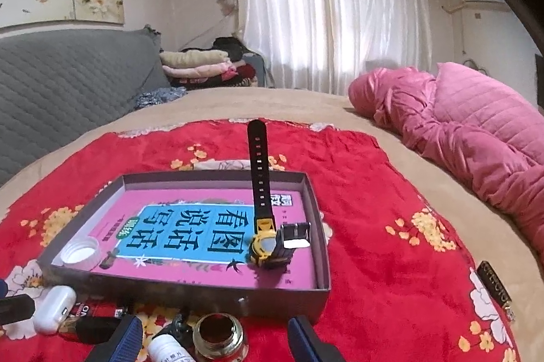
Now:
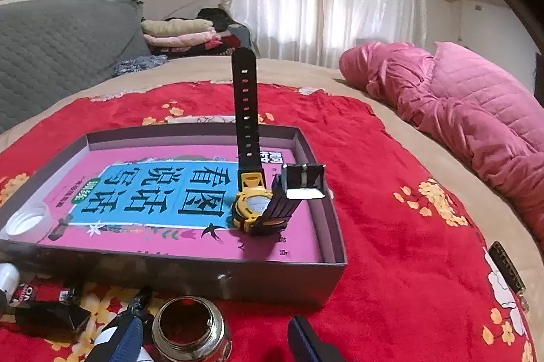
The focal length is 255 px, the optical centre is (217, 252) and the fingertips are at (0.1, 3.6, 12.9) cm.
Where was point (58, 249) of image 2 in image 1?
[109, 277]
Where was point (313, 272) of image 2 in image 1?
[308, 296]
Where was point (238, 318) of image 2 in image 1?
[253, 330]
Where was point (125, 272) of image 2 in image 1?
[167, 295]
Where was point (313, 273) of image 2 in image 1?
[307, 297]
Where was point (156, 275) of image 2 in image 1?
[192, 298]
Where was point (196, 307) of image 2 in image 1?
[224, 320]
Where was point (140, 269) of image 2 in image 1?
[179, 293]
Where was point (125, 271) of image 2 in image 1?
[167, 295]
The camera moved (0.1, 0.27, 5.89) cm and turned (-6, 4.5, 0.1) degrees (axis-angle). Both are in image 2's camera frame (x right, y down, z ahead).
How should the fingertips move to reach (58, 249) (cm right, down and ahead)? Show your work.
Same point in image 1: (109, 277)
Lens distortion: too large to triangulate
Depth ≈ 14.4 cm
Right of the camera ≈ -10.4 cm
Down from the camera ≈ -0.2 cm
From the fingertips = (right, down, depth) - fingertips = (-10.4, -0.2, 14.4) - (0.1, 3.6, 12.9) = (-10.5, -3.8, 1.5) cm
Between the fingers? no
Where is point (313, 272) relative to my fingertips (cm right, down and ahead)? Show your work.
Same point in image 1: (308, 296)
Lens distortion: small
Corrected for the turn = (308, 296) rotated by (6, -4.5, -0.1) degrees = (285, 268)
Parallax in x = 285 - 313 = -28 px
Pixels from centre = 285 - 217 = 68 px
Depth = (focal length · move right - pixels from centre · move ahead) / parallax = (255 · 0.1 - 68 · 5.89) / (-28) = (25.5 - 400.52) / (-28) = -375.02 / (-28) = 13.4 cm
Right of the camera ≈ 5.3 cm
Down from the camera ≈ 1.2 cm
From the fingertips = (right, down, depth) - fingertips = (5.3, 1.2, 13.4) - (0.1, 3.6, 12.9) = (5.2, -2.4, 0.5) cm
Between the fingers? no
